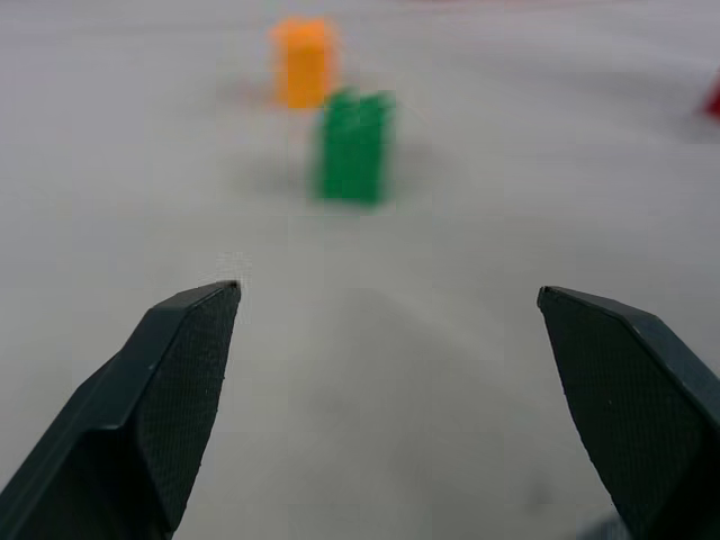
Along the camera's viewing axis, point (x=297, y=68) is 259 mm out.
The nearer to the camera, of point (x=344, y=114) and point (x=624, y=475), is point (x=624, y=475).
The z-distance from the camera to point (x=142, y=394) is 59 mm.
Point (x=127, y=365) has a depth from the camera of 63 mm.
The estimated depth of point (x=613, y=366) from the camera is 74 mm.
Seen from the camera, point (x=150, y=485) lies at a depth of 61 mm.
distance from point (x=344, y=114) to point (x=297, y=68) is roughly 88 mm
